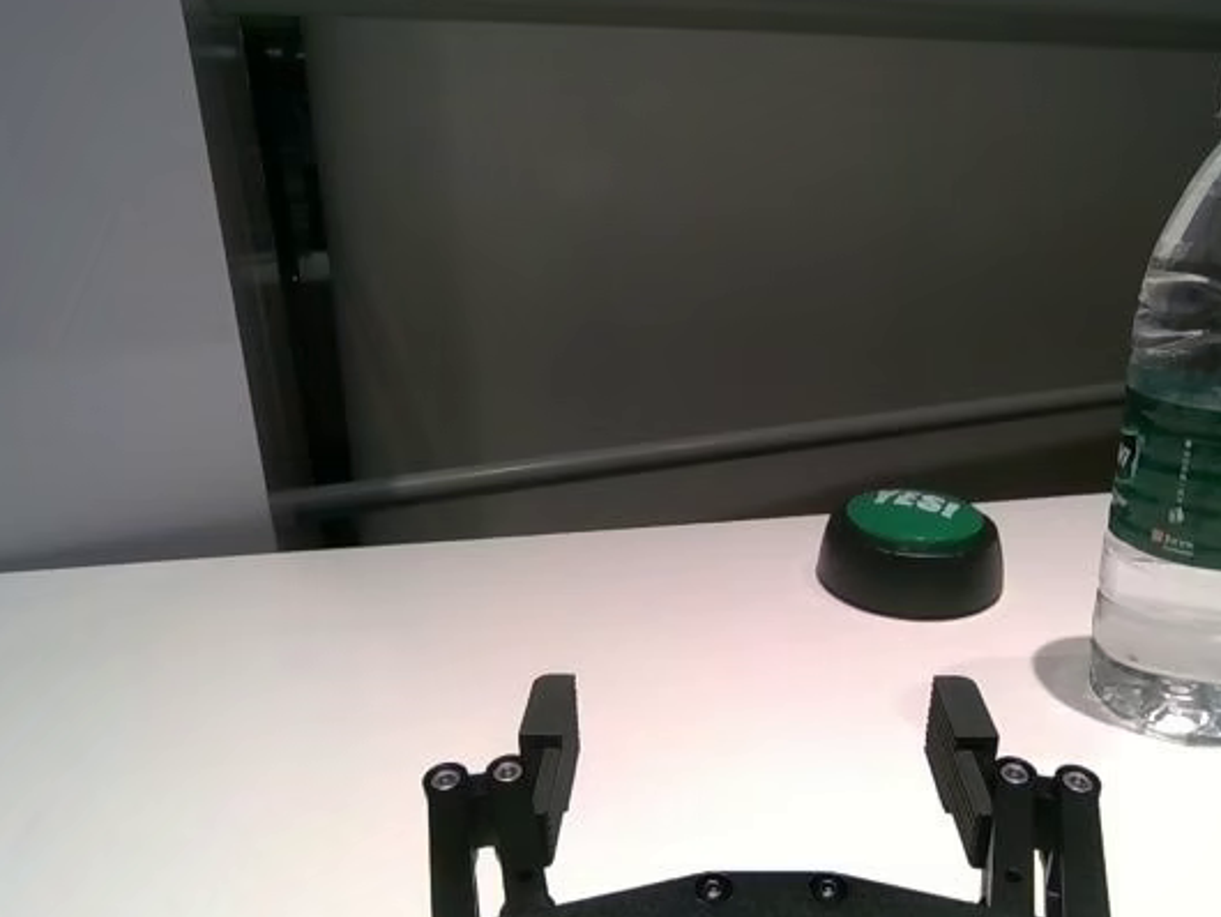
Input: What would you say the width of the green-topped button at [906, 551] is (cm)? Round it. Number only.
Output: 8
